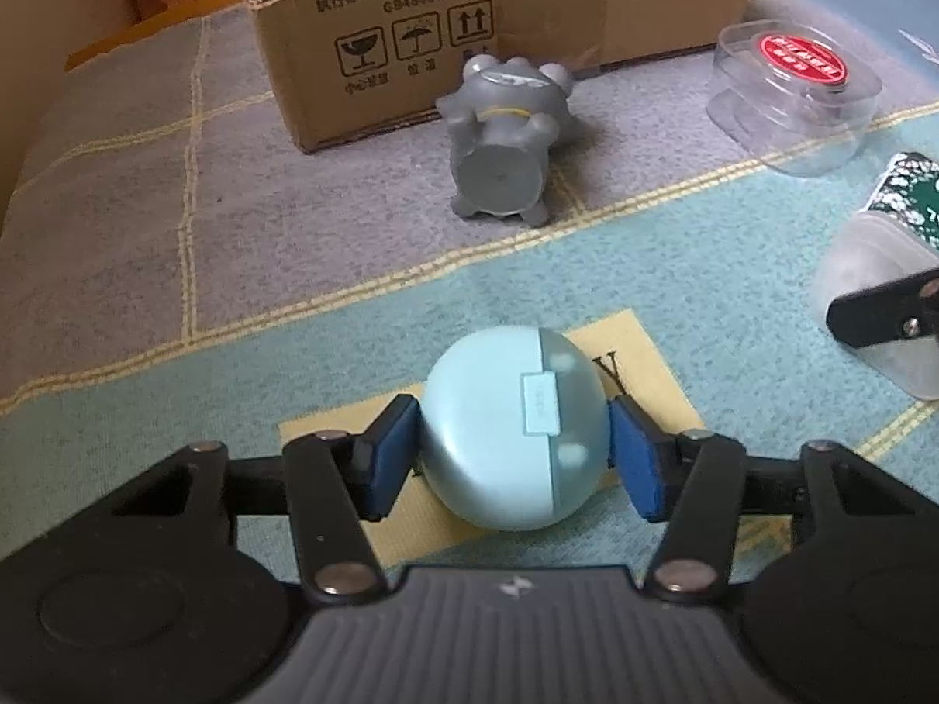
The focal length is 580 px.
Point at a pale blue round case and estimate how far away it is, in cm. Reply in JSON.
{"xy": [515, 426], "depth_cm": 13.5}
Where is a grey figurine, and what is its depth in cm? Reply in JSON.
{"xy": [502, 138], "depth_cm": 19.1}
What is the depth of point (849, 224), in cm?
16.5
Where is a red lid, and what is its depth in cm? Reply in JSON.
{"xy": [794, 91], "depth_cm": 21.4}
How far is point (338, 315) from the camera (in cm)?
19.2
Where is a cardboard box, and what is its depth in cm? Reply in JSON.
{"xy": [522, 5], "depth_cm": 23.5}
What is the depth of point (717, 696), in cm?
4.1
